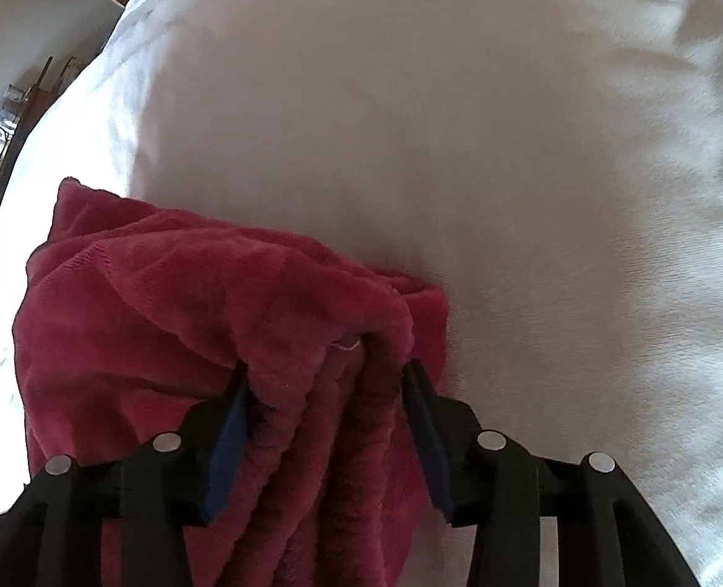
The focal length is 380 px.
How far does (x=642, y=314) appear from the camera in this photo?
0.13 metres

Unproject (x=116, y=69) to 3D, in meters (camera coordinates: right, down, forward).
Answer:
(-0.336, -0.312, 0.378)

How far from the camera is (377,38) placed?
8.11 inches

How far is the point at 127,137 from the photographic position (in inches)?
13.07

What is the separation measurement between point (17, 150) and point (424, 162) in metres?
2.22

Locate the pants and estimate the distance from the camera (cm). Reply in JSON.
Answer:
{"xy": [184, 327], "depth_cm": 11.8}

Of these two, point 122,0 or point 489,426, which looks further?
point 122,0

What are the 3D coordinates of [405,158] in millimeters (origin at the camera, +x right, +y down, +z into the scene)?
(23, -70, 188)

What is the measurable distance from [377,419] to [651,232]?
142mm

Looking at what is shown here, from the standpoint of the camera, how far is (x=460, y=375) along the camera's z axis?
0.534 feet

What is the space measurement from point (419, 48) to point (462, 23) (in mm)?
32

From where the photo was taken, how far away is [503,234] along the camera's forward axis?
0.16 meters

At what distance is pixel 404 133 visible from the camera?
18.9 cm

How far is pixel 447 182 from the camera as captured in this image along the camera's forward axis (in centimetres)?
17.6

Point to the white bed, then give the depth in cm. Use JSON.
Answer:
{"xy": [549, 148], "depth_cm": 15.6}

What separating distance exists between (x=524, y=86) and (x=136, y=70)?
0.44m

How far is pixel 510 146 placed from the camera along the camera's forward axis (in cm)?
16.4

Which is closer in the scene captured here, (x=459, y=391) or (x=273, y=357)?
(x=273, y=357)

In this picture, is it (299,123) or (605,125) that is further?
(299,123)
